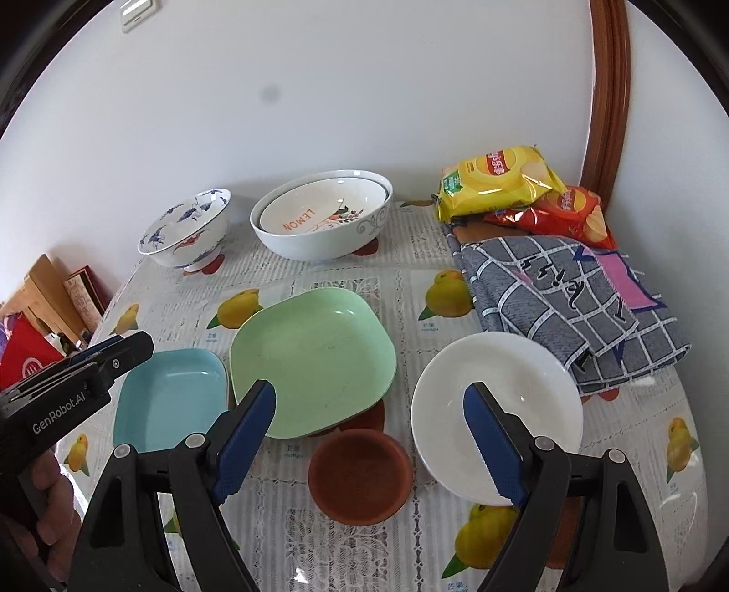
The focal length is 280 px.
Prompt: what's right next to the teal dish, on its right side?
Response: The light green plate is just to the right of it.

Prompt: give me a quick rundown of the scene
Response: A table with a fruit-patterned cover holds several plates and bowls, including green, teal, white and brown ones. Folded denim-look fabric and two shiny snack packets, one yellow and one red, sit toward the back right. Black gripper fingers with dark blue pads reach in from the bottom, and a hand is partly visible at the lower left.

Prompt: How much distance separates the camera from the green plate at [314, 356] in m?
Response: Approximately 0.268 m.

